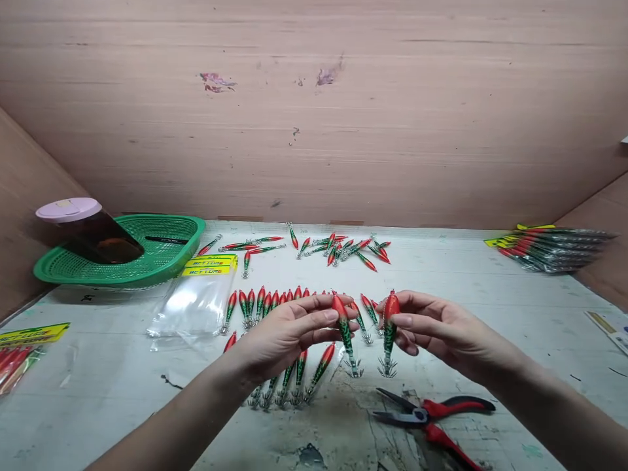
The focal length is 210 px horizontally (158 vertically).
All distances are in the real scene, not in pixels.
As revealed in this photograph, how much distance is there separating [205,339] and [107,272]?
34.7 centimetres

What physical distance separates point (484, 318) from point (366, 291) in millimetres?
225

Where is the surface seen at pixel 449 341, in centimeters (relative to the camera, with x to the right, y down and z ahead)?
(11.8, 12.2, 18.3)

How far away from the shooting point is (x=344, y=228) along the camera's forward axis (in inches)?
23.02

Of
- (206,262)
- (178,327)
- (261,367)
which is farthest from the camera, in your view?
(206,262)

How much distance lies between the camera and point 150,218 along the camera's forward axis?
52.8 cm

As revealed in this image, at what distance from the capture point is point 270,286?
447mm

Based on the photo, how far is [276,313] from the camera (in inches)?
8.86

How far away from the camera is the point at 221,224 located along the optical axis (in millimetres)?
587

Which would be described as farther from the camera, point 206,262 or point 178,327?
point 206,262

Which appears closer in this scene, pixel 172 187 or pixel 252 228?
pixel 172 187

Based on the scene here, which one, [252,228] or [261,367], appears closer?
[261,367]

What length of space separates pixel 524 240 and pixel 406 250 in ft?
0.986

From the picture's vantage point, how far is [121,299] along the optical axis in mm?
414

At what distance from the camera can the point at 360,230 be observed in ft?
1.935

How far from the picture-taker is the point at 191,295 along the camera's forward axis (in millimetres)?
397

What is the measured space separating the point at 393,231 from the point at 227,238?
0.473 meters

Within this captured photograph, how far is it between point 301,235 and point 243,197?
210mm

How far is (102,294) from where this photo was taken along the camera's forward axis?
1.389 ft

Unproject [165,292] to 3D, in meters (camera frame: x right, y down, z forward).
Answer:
(-0.320, 0.161, 0.431)

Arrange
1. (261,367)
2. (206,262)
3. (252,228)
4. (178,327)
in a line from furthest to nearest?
1. (252,228)
2. (206,262)
3. (178,327)
4. (261,367)

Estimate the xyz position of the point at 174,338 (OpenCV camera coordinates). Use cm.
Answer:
(-23.8, 23.3, 34.0)

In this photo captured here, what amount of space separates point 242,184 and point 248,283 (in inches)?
11.81
